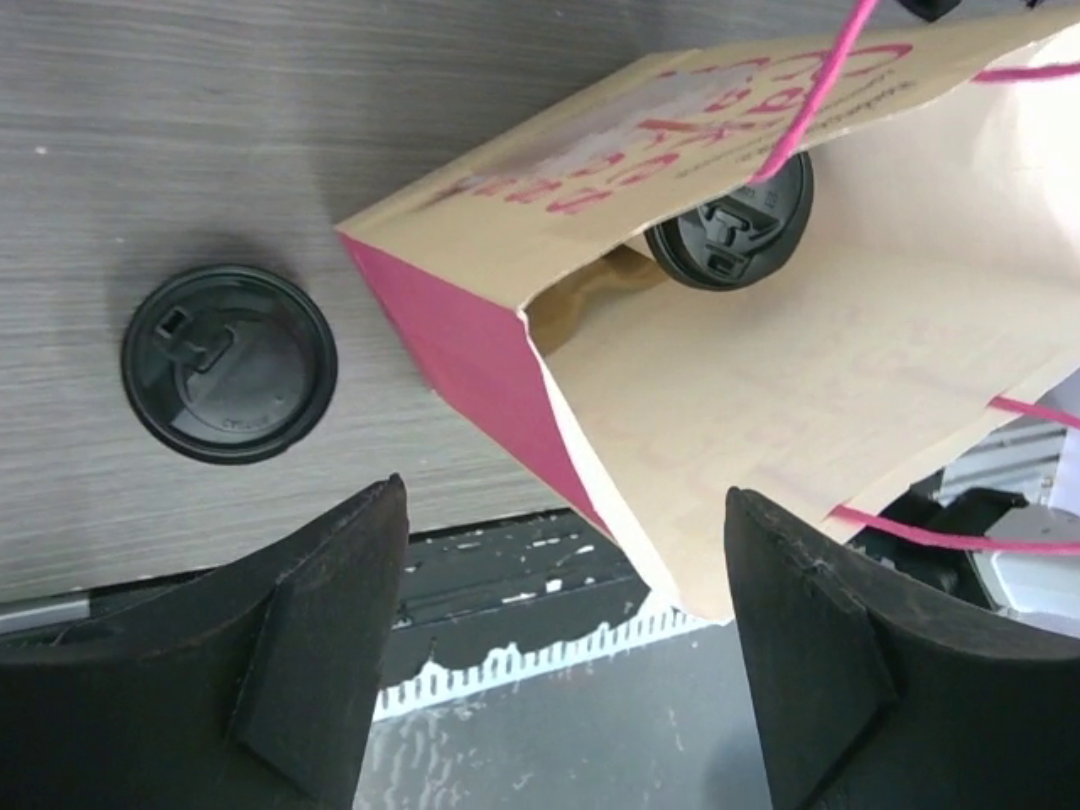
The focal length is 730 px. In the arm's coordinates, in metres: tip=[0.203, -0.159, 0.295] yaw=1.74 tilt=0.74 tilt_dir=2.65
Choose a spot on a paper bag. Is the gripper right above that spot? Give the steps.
Paper bag: pixel (800, 388)
Spot straight below the gripper: (318, 310)
Error right in the image ≈ 0.188 m
Error up in the image ≈ -0.032 m
Image right, in the arm's axes = (cos(yaw), sin(yaw)) = (cos(1.74), sin(1.74)) = (-0.168, 0.986)
Image up, in the arm's axes = (-sin(yaw), cos(yaw)) = (-0.986, -0.168)
Move = error right × image right + error up × image up = 0.188 × (-0.168, 0.986) + (-0.032) × (-0.986, -0.168) = (0.000, 0.191) m
Goal = tip + move = (0.203, -0.159) + (0.000, 0.191) = (0.203, 0.032) m
Distance to move = √(0.000² + 0.191²) = 0.191 m
Lined up (within 0.02 m)? 0.191 ≥ 0.02, so no
